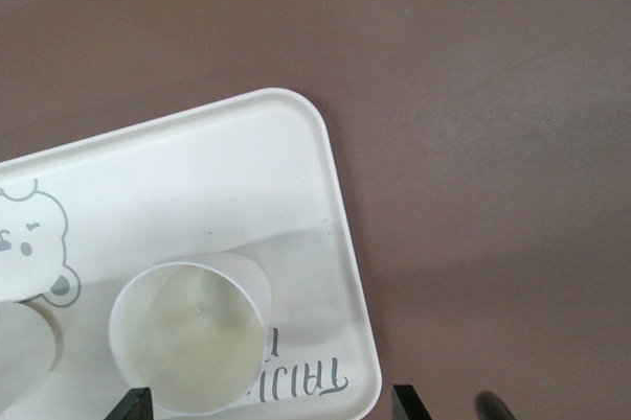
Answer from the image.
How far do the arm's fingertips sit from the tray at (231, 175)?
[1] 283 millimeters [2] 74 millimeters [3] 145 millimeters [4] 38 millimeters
3
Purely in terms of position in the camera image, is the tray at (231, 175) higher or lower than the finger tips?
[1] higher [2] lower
1
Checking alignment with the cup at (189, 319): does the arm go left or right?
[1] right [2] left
2
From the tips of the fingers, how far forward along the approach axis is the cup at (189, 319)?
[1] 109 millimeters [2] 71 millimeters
1
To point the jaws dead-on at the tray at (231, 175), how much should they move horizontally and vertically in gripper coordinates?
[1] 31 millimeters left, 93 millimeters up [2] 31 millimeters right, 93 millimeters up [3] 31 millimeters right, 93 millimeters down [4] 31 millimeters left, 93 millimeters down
1
